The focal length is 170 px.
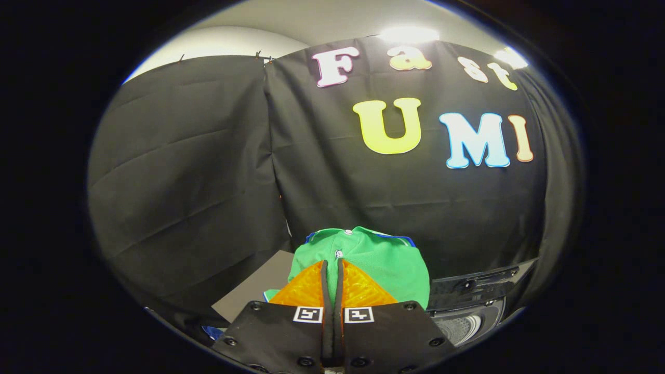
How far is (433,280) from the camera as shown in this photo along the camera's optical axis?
83.7 cm

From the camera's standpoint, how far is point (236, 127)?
0.67 meters

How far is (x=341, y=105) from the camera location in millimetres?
733

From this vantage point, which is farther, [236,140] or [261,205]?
[261,205]

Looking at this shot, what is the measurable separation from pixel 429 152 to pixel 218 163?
3.175 ft

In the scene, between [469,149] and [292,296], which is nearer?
[292,296]

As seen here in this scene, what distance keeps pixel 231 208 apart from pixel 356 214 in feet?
2.04

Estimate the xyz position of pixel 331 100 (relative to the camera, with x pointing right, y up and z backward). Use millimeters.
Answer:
(-30, 537, -732)

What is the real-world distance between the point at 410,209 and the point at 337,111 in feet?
2.16

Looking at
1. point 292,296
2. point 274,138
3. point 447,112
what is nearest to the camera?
point 292,296

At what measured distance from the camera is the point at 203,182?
1.845ft

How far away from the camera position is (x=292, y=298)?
0.08 metres

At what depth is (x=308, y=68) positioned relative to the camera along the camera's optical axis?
686mm

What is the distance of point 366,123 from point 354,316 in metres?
0.83

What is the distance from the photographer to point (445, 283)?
2.668 ft

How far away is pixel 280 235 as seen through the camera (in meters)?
0.88

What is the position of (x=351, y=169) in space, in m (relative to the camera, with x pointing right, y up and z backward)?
(0.072, 0.139, -0.814)
